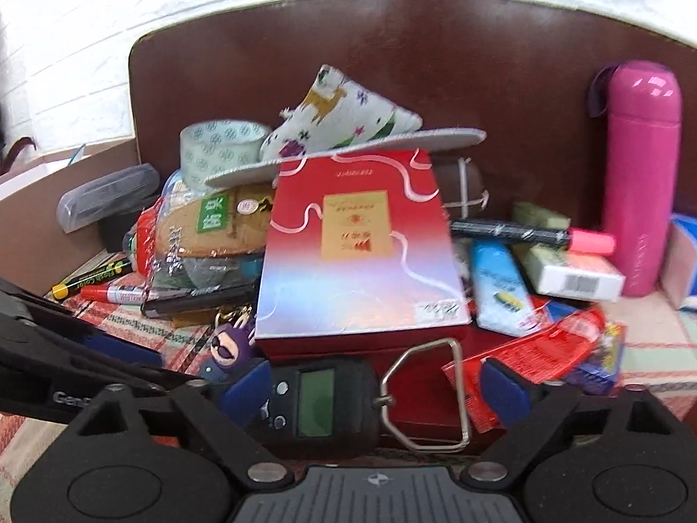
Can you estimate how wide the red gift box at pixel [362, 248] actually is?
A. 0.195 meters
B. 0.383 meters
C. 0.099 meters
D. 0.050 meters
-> C
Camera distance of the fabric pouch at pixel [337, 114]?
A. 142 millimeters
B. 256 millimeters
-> B
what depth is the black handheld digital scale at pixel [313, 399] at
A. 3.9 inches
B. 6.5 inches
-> B
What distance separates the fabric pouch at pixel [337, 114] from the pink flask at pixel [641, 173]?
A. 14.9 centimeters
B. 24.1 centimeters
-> B
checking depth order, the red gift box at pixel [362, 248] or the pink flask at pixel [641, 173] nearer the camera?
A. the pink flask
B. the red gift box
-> B
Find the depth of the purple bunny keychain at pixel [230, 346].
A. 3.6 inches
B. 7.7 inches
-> B
